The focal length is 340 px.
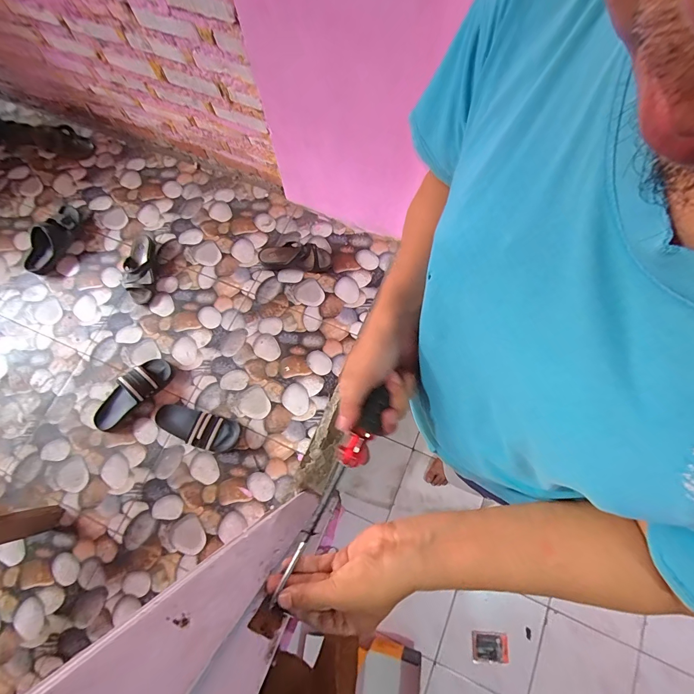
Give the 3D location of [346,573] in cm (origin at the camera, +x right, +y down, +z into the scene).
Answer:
(0.0, 20.9, 31.7)

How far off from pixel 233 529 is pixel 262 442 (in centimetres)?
23.7

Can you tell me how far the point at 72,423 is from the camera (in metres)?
1.040

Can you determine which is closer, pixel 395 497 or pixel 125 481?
pixel 125 481

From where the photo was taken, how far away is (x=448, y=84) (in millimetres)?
316

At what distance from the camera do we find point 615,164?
167mm

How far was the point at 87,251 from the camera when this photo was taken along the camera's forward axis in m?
1.200

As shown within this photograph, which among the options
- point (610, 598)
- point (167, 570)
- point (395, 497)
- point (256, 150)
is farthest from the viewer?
point (395, 497)

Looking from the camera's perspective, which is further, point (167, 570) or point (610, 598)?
point (167, 570)

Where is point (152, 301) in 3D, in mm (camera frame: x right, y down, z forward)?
(-641, -148, 1133)

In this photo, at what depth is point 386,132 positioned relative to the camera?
88.8 centimetres

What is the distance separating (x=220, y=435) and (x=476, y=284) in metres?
0.907

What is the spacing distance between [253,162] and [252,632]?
1211 millimetres

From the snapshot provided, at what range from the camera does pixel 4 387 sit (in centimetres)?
107.9

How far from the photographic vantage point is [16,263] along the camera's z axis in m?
1.194

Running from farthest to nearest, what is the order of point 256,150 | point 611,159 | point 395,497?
1. point 395,497
2. point 256,150
3. point 611,159

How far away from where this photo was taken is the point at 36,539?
94.5 centimetres

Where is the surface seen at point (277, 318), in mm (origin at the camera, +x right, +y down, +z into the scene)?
(-223, -92, 1106)

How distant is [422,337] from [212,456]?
0.855 m

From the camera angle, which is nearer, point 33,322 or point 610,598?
point 610,598

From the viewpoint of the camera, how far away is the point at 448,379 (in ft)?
1.109

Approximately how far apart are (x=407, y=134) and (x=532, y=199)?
2.678 feet

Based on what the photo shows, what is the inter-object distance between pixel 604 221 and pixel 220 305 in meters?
1.088
